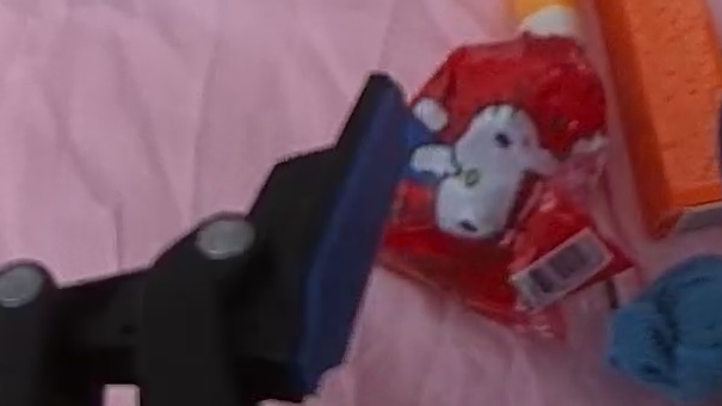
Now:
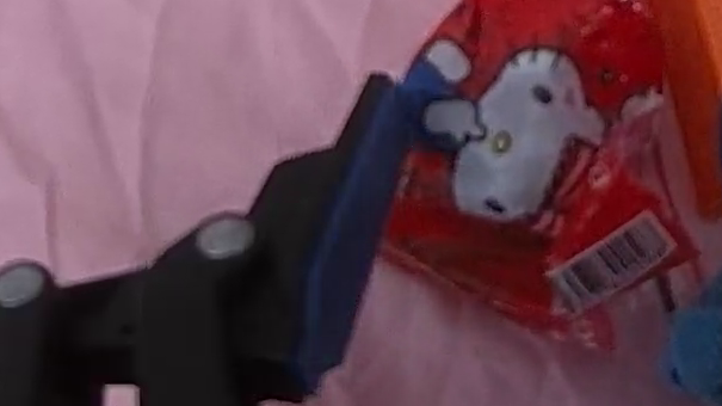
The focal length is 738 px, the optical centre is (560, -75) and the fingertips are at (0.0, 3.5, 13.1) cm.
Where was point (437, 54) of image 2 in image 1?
[422, 109]
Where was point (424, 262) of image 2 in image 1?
[414, 269]
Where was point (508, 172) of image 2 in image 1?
[478, 200]
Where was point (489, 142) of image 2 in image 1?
[463, 177]
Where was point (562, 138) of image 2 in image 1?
[519, 173]
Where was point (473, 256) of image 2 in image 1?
[452, 265]
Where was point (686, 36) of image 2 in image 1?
[633, 88]
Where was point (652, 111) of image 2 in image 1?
[598, 150]
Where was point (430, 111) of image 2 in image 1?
[416, 154]
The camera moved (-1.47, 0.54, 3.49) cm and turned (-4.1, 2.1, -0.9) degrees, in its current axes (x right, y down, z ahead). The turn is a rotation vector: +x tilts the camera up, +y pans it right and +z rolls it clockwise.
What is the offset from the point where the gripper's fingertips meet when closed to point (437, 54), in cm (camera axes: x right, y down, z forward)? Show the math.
Match in image 1: (422, 109)
Lens distortion: small
With the camera's turn undone = (422, 109) rotated by (4.1, -2.1, 0.9) degrees = (394, 53)
Disparity in x = 394 - 437 = -43 px
Pixels from centre = 394 - 560 = -166 px
Depth = (focal length * move right - pixels from centre * move ahead) / disparity = (738 * (-1.47) - (-166) * 3.49) / (-43) = (-1084.86 - (-579.34)) / (-43) = -505.52 / (-43) = 11.8 cm
Right of the camera = (x - centre x) * depth / focal length = (437 - 560) * 11.8 / 738 = -2.0 cm
Down from the camera = (y - centre y) * depth / focal length = (54 - (-75)) * 11.8 / 738 = 2.1 cm
From the fingertips = (right, down, depth) - fingertips = (-2.0, 2.1, 11.8) - (0.0, 3.5, 13.1) = (-2.0, -1.4, -1.3) cm
Would the fingertips close on that exact spot? maybe
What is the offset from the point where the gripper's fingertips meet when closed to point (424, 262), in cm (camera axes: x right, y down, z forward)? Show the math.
Match in image 1: (414, 269)
Lens distortion: too large to triangulate
Depth by eye ≈ 11.5 cm
Right of the camera ≈ -2.3 cm
Down from the camera ≈ 5.7 cm
From the fingertips = (right, down, depth) - fingertips = (-2.3, 5.7, 11.5) - (0.0, 3.5, 13.1) = (-2.3, 2.2, -1.6) cm
Would the fingertips close on that exact spot? maybe
